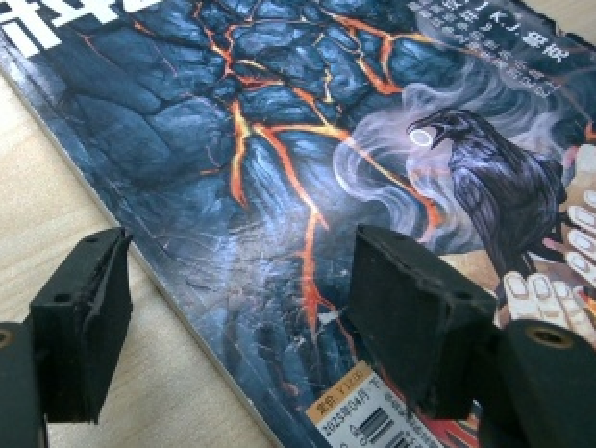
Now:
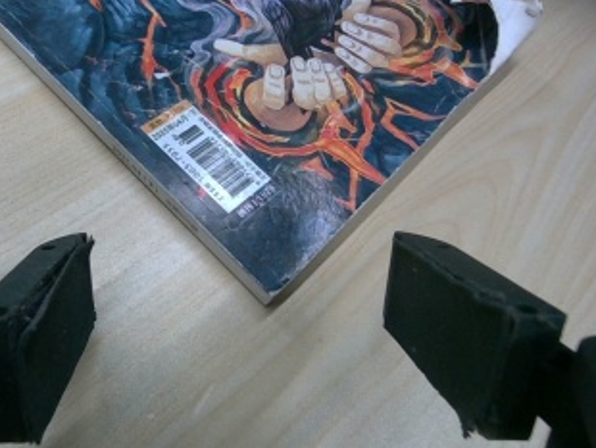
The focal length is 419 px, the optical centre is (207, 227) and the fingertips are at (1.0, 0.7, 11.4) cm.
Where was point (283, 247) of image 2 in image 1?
out of view
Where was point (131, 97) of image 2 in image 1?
[291, 357]
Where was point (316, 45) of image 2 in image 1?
[537, 249]
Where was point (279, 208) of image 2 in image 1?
out of view
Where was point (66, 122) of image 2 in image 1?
[203, 377]
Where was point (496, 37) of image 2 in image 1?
out of view
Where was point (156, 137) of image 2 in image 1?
[328, 431]
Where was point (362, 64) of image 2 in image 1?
out of view
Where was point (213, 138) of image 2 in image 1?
[409, 434]
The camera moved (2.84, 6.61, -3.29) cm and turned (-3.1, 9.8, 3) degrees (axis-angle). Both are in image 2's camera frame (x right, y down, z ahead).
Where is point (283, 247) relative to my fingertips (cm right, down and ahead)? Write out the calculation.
Match in image 1: out of view, so can't triangulate
Depth by eye ≈ 12.0 cm
Right of the camera = (x - centre x) · depth / focal length = (283 - 207) · 12.0 / 419 = 2.2 cm
Down from the camera = (y - centre y) · depth / focal length = (247 - 227) · 12.0 / 419 = 0.6 cm
Offset = (right, down, depth) - fingertips = (2.2, 0.6, 12.0) - (1.0, 0.7, 11.4) = (1.2, -0.1, 0.6) cm
Between the fingers? maybe
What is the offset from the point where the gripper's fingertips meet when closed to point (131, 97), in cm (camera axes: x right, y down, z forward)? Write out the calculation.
Match in image 1: (291, 357)
Lens distortion: small
Corrected for the turn = (291, 357) rotated by (3.1, -9.8, -3) degrees = (223, 328)
Parallax in y = 328 - 97 = 231 px
Pixels from centre = 328 - 227 = 101 px
Depth = (focal length · move down - pixels from centre · move ahead) / parallax = (419 · 6.61 - 101 · (-3.29)) / 231 = (2769.59 - (-332.29)) / 231 = 3101.88 / 231 = 13.4 cm
Right of the camera = (x - centre x) · depth / focal length = (131 - 207) · 13.4 / 419 = -2.4 cm
Down from the camera = (y - centre y) · depth / focal length = (97 - 227) · 13.4 / 419 = -4.2 cm
Offset = (right, down, depth) - fingertips = (-2.4, -4.2, 13.4) - (1.0, 0.7, 11.4) = (-3.4, -4.9, 2.0) cm
Between the fingers? no
